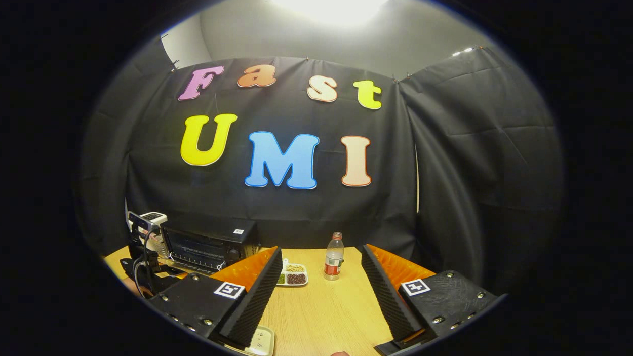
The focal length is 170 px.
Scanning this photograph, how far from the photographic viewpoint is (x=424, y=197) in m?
0.727

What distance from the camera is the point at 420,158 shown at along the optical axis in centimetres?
77.5

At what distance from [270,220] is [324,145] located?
0.458 meters

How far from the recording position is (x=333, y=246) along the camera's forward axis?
458 millimetres

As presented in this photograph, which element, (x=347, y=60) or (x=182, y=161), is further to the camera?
(x=347, y=60)

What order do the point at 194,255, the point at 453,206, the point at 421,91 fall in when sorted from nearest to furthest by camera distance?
the point at 194,255 < the point at 453,206 < the point at 421,91

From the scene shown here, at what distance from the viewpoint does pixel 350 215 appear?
749 mm

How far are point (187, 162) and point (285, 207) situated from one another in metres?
0.543

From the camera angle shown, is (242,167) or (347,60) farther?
(347,60)

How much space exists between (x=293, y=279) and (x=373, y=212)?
21.25 inches

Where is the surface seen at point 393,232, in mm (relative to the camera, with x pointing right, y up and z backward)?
(419, -335, -769)

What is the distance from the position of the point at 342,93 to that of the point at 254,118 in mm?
499

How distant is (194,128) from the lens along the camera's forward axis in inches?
23.61

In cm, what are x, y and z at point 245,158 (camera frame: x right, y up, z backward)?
(-31.2, 9.7, -65.8)

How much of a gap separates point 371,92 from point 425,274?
3.474 feet

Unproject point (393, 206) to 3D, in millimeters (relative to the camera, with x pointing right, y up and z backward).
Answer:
(412, -171, -783)

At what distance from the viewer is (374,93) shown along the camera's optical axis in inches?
33.15

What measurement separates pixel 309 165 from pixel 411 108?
2.570 ft

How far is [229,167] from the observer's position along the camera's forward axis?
64.3cm

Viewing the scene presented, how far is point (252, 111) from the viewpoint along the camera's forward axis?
67.2 centimetres

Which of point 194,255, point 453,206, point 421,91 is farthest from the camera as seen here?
point 421,91

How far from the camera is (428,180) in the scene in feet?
2.336

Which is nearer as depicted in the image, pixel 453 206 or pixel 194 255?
pixel 194 255
